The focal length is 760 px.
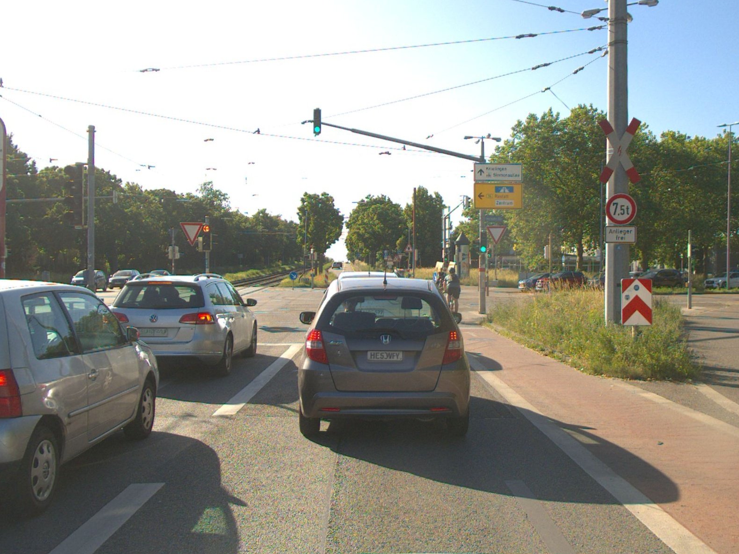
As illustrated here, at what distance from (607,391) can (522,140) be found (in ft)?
222

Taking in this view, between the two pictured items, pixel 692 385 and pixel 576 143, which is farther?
pixel 576 143

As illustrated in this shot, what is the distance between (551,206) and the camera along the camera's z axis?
7448 cm

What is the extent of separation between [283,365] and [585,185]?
65.2m

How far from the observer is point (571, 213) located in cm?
7316

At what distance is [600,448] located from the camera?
680cm

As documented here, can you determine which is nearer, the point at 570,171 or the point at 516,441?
the point at 516,441

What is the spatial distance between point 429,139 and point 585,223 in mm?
53136

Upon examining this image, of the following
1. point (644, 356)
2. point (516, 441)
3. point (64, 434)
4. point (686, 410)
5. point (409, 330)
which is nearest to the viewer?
point (64, 434)

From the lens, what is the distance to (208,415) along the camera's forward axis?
8479 millimetres

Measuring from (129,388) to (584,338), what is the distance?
9.78 meters

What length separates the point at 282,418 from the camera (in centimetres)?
816

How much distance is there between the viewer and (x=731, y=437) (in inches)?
291

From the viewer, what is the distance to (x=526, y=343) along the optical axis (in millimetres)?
17368

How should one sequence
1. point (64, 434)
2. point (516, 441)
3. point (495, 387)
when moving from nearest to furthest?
point (64, 434)
point (516, 441)
point (495, 387)

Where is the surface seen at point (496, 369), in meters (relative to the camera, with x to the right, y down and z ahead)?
(2.15, 1.50, 12.78)

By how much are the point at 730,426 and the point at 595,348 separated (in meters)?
4.91

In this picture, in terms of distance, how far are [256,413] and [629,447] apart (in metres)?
4.01

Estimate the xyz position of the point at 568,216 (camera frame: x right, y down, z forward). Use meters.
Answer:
(19.44, -5.68, 73.29)

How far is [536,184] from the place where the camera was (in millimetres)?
74379

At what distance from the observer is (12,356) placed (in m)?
4.74

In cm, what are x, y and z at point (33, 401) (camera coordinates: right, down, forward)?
(-209, 74, 480)
